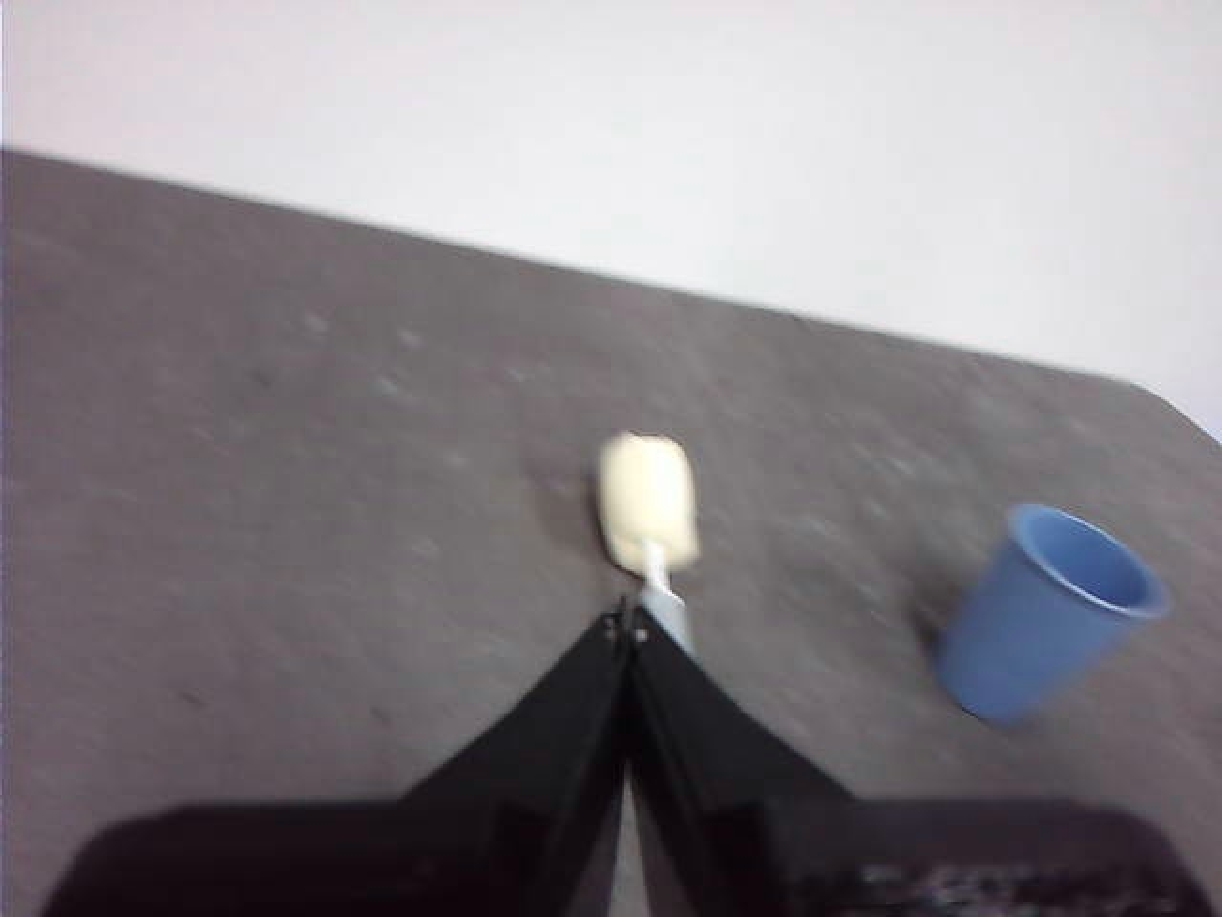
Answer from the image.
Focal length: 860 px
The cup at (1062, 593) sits 439 millimeters from the camera.
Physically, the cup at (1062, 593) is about 124 millimeters in length.
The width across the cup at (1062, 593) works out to 72 millimeters.
